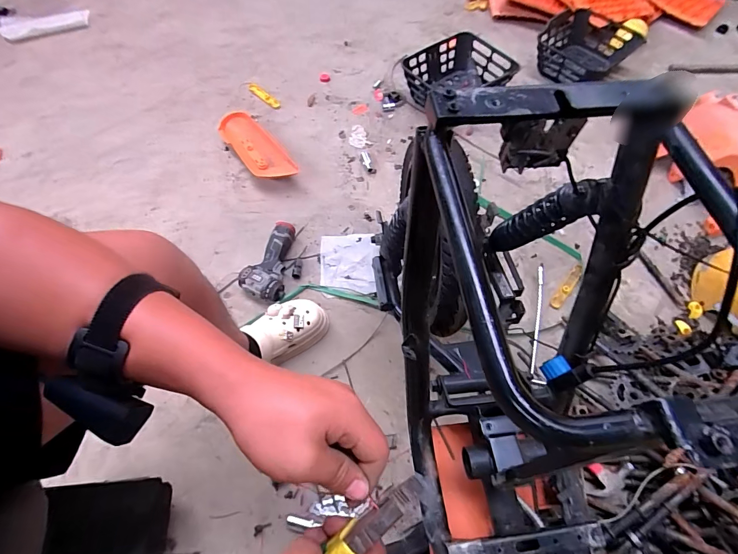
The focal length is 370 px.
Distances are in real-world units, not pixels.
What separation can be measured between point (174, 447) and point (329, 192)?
0.750 m

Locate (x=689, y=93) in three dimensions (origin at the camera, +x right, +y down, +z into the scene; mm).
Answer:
(1396, -801, 1624)

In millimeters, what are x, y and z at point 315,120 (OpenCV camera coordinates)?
(-179, -519, 1239)

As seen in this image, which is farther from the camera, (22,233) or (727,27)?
(727,27)

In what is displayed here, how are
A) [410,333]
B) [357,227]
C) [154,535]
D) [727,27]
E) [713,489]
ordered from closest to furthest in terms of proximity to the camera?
[410,333]
[154,535]
[713,489]
[357,227]
[727,27]

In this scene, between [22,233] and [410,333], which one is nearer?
[22,233]

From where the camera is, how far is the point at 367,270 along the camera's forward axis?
975mm

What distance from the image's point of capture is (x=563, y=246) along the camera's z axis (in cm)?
104.4

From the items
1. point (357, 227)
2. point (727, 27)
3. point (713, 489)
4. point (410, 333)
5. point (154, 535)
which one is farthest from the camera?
point (727, 27)

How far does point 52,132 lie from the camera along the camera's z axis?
46.41 inches

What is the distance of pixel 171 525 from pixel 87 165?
1042 mm

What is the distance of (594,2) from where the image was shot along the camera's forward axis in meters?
1.622

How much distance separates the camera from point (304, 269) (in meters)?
0.973

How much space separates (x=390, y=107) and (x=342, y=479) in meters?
1.279

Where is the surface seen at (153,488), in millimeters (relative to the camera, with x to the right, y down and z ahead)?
(-371, 363, 640)

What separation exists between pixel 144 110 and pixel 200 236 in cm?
49.8

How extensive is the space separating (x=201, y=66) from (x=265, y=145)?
1.448 ft

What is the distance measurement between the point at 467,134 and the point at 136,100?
1.090 m

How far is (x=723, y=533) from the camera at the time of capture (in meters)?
0.660

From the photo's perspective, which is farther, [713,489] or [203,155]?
[203,155]

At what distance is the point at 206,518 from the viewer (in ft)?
2.369

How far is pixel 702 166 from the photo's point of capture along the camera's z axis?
0.299 metres

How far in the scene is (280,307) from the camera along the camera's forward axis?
853 millimetres
